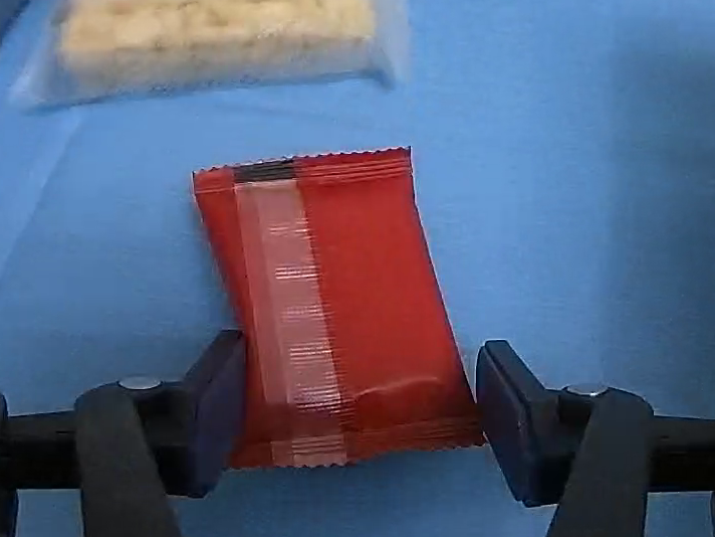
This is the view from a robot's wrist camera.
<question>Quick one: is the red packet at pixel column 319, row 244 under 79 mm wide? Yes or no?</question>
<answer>Yes.</answer>
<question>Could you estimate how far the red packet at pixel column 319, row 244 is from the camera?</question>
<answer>Roughly 15.5 cm.</answer>
